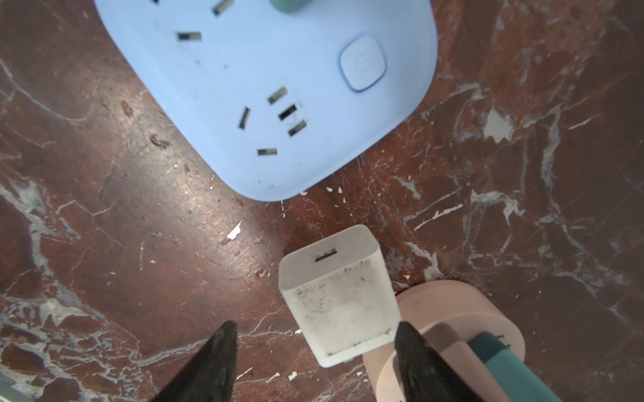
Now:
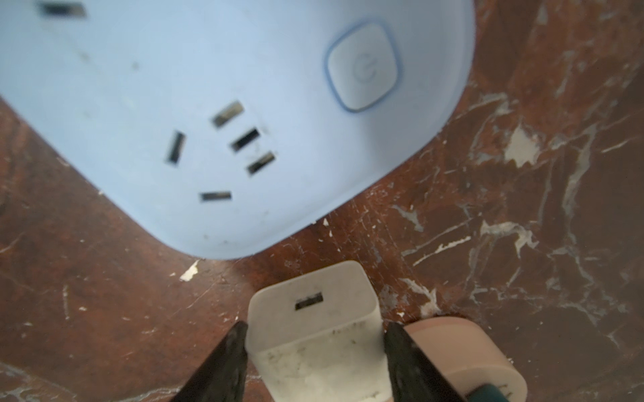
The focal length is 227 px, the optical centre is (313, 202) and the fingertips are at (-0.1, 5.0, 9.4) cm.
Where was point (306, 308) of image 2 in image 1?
[324, 259]
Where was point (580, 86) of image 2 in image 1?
[539, 75]
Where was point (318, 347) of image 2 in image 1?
[335, 283]
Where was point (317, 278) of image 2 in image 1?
[333, 239]
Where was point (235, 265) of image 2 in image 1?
[269, 227]
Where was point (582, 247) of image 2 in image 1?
[567, 216]
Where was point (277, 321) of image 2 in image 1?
[302, 270]
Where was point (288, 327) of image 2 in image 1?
[310, 271]
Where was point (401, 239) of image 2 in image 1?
[403, 205]
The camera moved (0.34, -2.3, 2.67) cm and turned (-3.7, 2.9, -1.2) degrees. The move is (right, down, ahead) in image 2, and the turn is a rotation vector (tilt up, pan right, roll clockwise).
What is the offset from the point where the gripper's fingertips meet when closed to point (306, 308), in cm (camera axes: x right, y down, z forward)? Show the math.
In image 1: (324, 259)
Lens distortion: small
With the camera's turn undone = (324, 259) rotated by (3.7, -2.9, 1.2) degrees = (311, 244)
Shift in y = 244 - 308 = -64 px
Pixels from centre = 244 - 202 = 42 px
Depth = (focal length * move down - pixels from centre * move ahead) / shift = (227 * (-2.3) - 42 * 2.67) / (-64) = (-522.1 - 112.14) / (-64) = -634.24 / (-64) = 9.9 cm
Right of the camera: about -0.3 cm
Down from the camera: about 4.3 cm
From the fingertips = (right, down, depth) - fingertips = (-0.3, 4.3, 9.9) - (-0.1, 5.0, 9.4) = (-0.2, -0.7, 0.5) cm
Between the fingers? maybe
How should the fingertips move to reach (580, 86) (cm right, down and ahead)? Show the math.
In image 1: (539, 75)
Lens distortion: small
With the camera's turn undone = (539, 75) rotated by (3.7, -2.9, 1.2) degrees = (528, 66)
Shift in x = 528 - 580 = -52 px
Pixels from centre = 528 - 313 = 215 px
Depth = (focal length * move right - pixels from centre * move ahead) / shift = (227 * 0.34 - 215 * 2.67) / (-52) = (77.18 - 574.05) / (-52) = -496.87 / (-52) = 9.6 cm
Right of the camera: about 11.2 cm
Down from the camera: about -4.6 cm
From the fingertips = (right, down, depth) - fingertips = (11.2, -4.6, 9.6) - (-0.1, 5.0, 9.4) = (11.3, -9.6, 0.2) cm
Between the fingers? no
